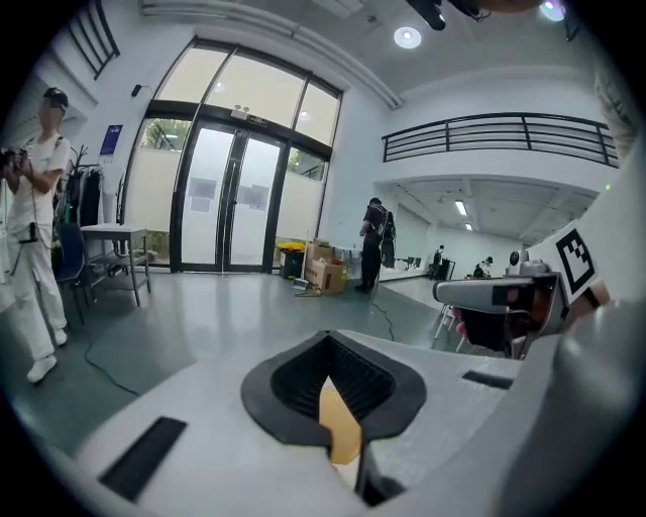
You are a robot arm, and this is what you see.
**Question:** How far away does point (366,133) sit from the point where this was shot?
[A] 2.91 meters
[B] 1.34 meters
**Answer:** [A]

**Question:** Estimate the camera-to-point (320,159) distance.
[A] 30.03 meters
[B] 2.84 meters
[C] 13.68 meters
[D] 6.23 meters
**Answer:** [B]

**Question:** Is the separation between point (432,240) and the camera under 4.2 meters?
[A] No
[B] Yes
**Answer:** [A]

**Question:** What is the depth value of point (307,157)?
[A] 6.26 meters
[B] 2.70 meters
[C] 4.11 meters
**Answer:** [B]

